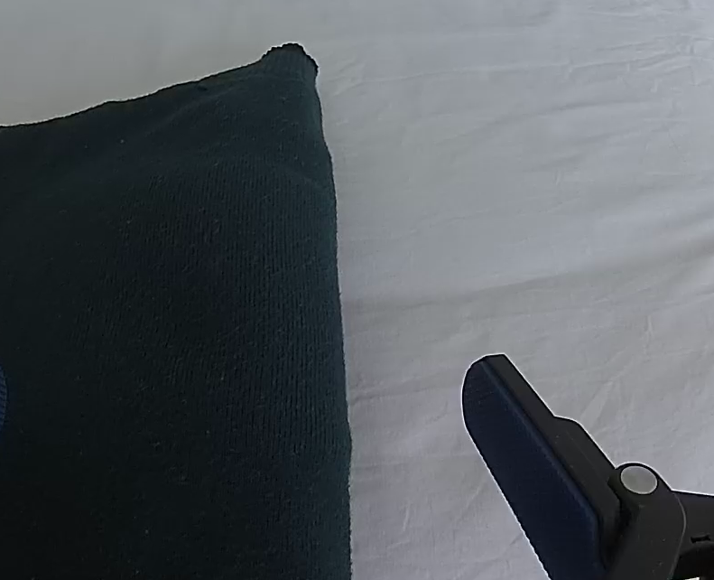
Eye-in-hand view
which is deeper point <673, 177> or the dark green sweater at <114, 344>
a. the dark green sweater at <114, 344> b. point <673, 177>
b
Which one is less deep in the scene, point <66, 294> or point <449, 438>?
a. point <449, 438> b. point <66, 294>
b
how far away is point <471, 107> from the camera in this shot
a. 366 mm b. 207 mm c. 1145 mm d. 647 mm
a
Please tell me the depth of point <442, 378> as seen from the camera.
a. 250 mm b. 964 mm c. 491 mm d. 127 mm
a
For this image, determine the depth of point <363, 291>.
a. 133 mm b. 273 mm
b
